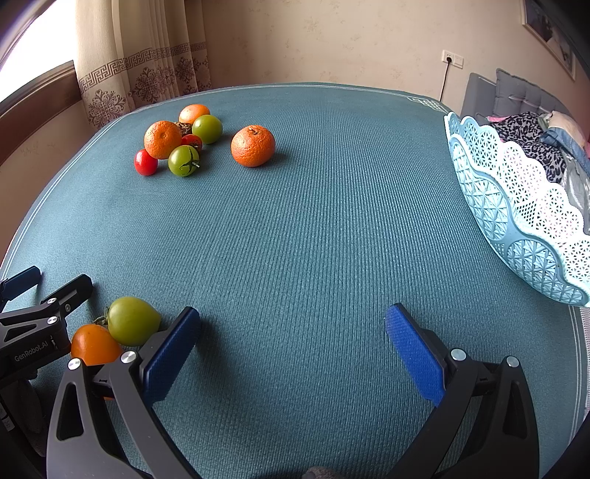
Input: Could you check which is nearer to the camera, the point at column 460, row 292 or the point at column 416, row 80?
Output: The point at column 460, row 292.
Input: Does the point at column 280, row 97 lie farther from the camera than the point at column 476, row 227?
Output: Yes.
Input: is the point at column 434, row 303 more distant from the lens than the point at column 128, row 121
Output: No.
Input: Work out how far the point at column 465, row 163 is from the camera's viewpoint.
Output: 101 millimeters.
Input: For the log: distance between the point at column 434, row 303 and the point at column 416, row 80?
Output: 1553 millimeters.
